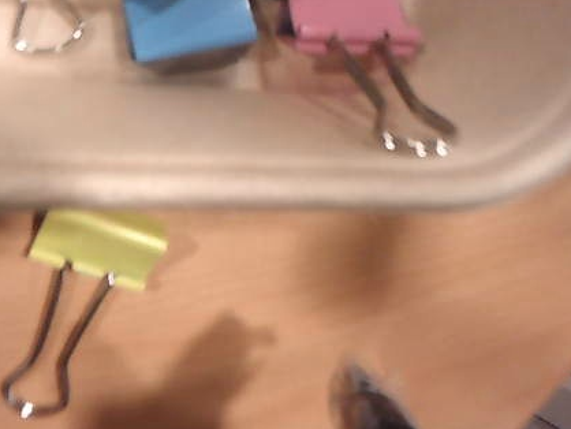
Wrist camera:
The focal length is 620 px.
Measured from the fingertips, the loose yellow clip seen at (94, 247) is 4.3 cm away.
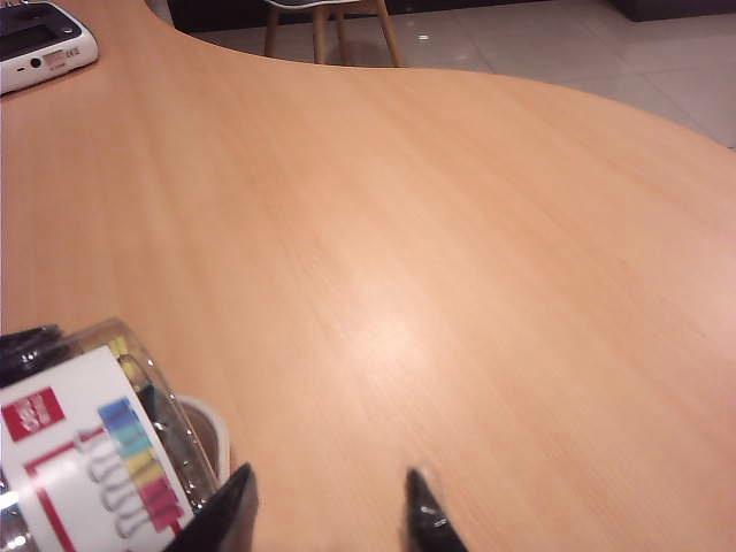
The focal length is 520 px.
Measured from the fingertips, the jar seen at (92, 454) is 9.9 cm away.
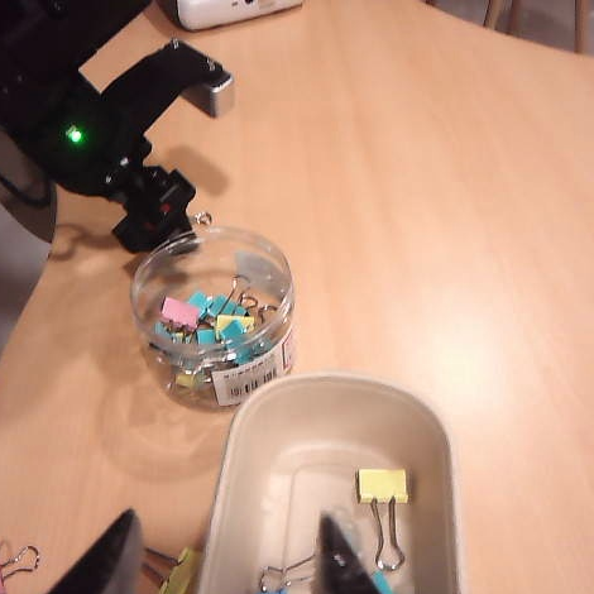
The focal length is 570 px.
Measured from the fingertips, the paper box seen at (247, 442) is 20.2 cm away.
